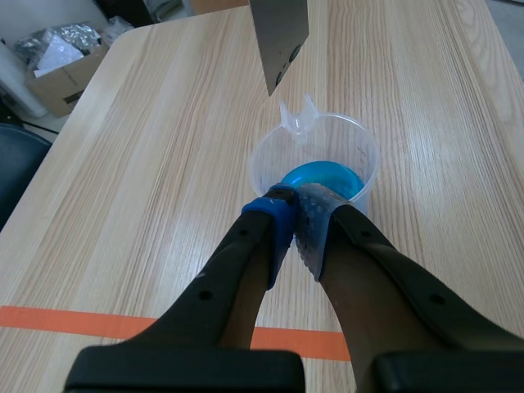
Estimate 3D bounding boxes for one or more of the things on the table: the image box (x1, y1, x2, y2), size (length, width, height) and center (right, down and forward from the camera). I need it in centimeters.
1. clear plastic measuring cup: [249, 94, 380, 214], [8.7, 7.7, 8.4], [4.5, -1.9, 26.5] cm

